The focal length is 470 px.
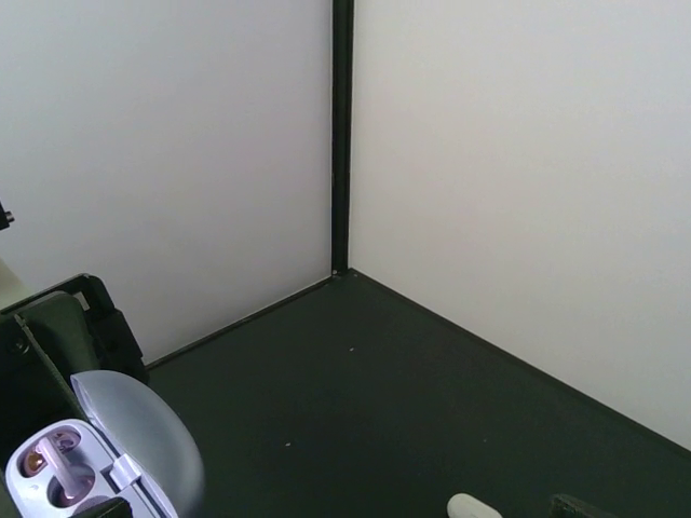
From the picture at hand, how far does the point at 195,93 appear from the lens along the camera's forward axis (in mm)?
733

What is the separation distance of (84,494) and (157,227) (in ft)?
2.321

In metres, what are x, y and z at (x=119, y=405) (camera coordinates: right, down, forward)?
(-0.063, 0.041, 0.126)

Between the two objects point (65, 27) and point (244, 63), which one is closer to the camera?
point (65, 27)

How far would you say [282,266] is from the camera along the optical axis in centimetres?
100.5

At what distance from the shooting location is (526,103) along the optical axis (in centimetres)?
68.2

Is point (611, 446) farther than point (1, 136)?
Yes

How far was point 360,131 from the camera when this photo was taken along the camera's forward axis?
3.080ft

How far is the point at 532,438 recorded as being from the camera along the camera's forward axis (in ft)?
2.206

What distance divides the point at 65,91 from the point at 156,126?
0.436 ft

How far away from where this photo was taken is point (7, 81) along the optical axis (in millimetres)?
555

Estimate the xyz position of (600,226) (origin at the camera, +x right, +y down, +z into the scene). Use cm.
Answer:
(35.7, -4.6, 66.6)

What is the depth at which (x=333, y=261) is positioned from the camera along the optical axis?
1106 mm

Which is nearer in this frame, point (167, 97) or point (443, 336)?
point (167, 97)

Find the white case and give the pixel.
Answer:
(472, 505)

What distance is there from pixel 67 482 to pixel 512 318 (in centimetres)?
79.9

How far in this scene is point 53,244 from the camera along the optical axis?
66.0 centimetres

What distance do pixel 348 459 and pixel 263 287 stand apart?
0.450m
